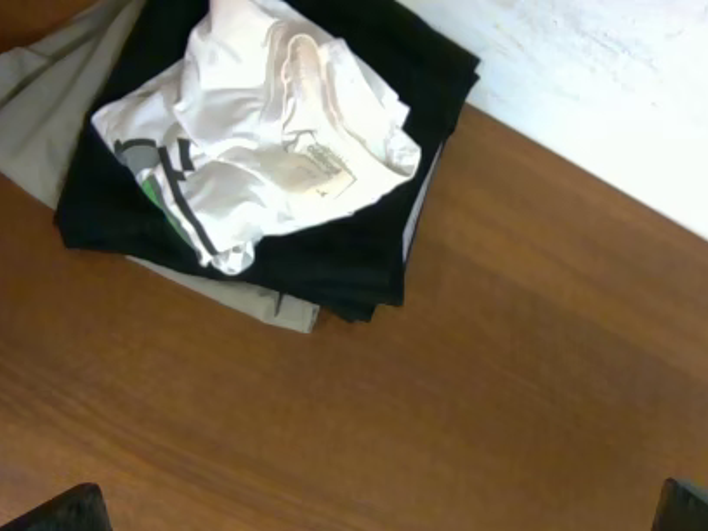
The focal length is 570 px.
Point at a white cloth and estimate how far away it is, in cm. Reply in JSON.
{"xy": [264, 146], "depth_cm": 41.4}
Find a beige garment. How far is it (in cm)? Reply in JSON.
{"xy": [28, 98], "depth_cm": 40.6}
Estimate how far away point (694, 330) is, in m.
0.558
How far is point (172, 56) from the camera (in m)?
0.420
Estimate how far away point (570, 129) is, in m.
0.531
